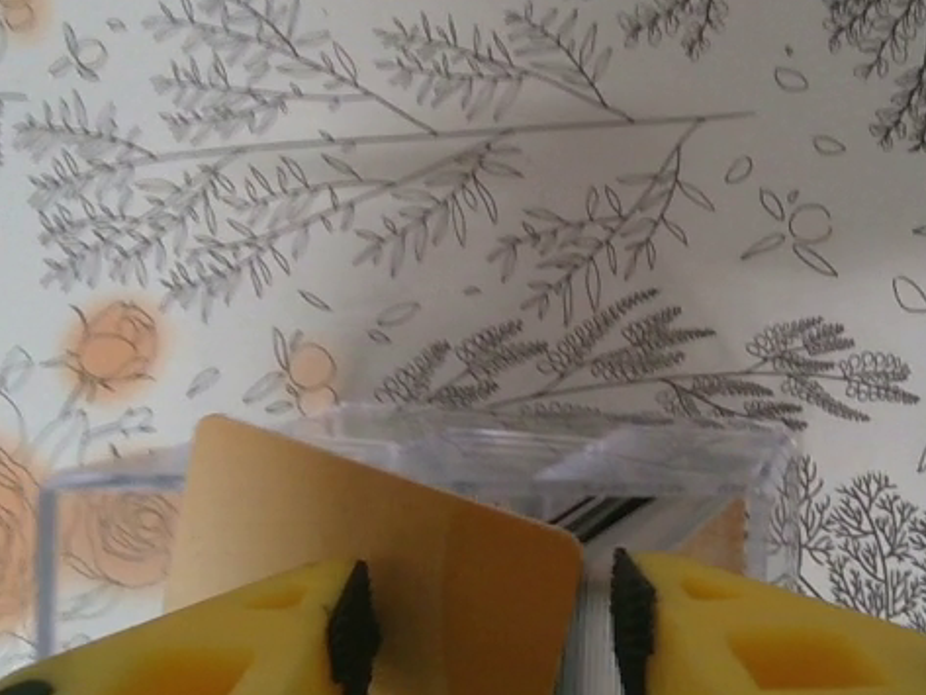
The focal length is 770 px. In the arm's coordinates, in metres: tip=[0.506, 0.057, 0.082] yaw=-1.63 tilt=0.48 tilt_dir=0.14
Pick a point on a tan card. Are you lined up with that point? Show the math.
Tan card: pixel (380, 535)
Spot straight below the gripper: (493, 590)
Gap right in the picture ≈ -0.013 m
Gap up in the picture ≈ 0.007 m
Picture right, in the arm's axes = (cos(yaw), sin(yaw)) = (cos(-1.63), sin(-1.63)) = (-0.059, -0.998)
Picture up, in the arm's axes = (-sin(yaw), cos(yaw)) = (0.998, -0.059)
Move = gap right × picture right + gap up × picture up = -0.013 × (-0.059, -0.998) + 0.007 × (0.998, -0.059) = (0.008, 0.013) m
Target = tip + move = (0.506, 0.057) + (0.008, 0.013) = (0.514, 0.070) m
Distance to move = √(0.008² + 0.013²) = 0.015 m
Lined up (within 0.02 m)? 0.015 < 0.02, so yes
